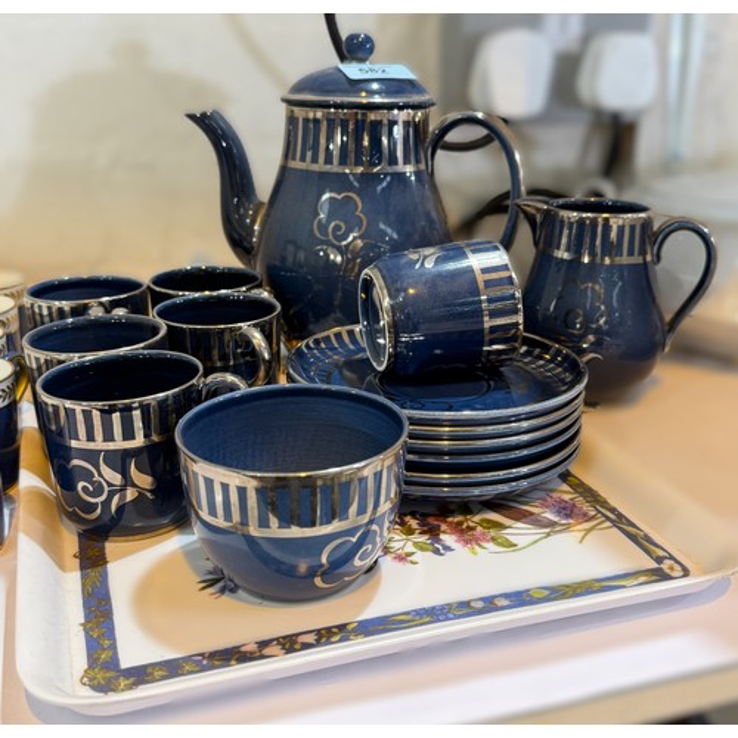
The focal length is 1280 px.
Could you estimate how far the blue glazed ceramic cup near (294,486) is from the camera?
In this image, the depth of the blue glazed ceramic cup near (294,486) is roughly 52.8cm.

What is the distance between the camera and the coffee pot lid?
The z-distance from the camera to the coffee pot lid is 71.2cm.

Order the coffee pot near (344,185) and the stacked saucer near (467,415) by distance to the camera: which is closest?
Between the stacked saucer near (467,415) and the coffee pot near (344,185), the nearer to the camera turns out to be the stacked saucer.

